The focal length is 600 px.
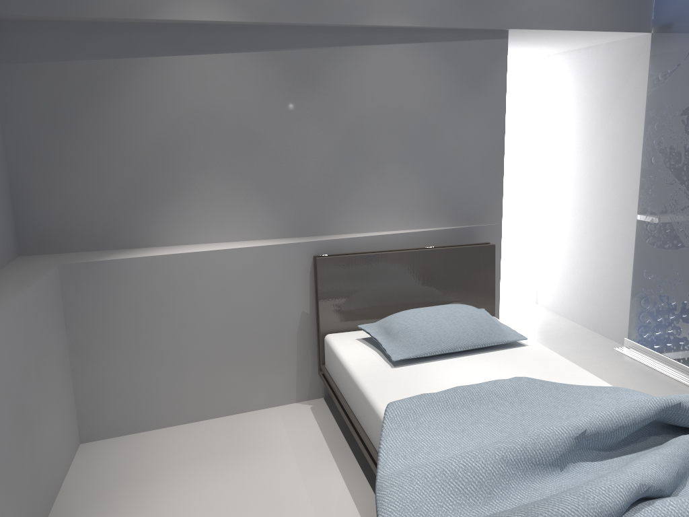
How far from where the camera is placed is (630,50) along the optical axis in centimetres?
378

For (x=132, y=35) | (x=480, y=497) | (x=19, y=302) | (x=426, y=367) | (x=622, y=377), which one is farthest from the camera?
(x=622, y=377)

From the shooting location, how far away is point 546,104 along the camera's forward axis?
469 centimetres

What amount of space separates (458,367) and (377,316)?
691 millimetres

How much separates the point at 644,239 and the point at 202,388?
9.24 feet

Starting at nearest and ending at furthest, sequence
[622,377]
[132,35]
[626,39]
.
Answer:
[132,35], [622,377], [626,39]

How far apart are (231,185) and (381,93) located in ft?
3.12

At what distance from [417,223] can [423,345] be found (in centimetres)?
93

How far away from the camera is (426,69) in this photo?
3.28 metres

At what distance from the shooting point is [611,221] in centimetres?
406

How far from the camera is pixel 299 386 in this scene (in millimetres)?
3294

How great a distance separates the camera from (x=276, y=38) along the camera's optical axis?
120 inches

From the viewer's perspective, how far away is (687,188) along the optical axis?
340 cm

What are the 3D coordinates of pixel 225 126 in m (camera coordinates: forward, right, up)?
(3.07, -0.61, 0.68)

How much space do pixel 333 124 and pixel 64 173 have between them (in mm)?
1376

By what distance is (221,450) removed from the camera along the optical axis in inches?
112

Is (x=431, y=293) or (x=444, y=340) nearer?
(x=444, y=340)

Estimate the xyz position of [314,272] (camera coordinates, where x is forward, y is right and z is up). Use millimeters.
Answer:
(3183, -160, -77)

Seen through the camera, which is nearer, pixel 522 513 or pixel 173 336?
pixel 522 513

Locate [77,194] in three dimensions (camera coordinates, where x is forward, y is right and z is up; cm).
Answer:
(295, -132, 32)

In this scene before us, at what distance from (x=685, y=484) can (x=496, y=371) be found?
98cm

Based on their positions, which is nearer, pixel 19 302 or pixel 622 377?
pixel 19 302

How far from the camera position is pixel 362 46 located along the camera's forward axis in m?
3.17
